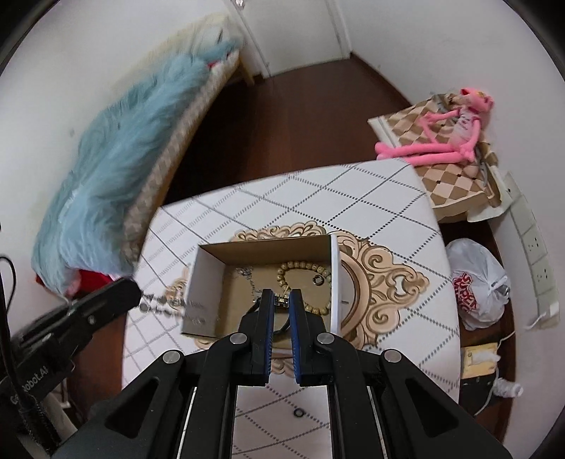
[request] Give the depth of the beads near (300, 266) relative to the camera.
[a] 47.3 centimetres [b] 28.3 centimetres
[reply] [b]
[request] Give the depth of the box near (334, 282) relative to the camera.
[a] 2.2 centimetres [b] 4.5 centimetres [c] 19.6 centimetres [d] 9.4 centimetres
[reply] [c]
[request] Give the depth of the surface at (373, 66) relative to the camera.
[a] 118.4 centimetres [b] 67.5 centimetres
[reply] [a]
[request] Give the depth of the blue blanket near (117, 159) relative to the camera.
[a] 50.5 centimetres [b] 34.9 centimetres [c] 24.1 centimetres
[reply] [a]
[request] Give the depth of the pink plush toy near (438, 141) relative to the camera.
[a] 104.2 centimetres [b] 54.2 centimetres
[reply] [b]
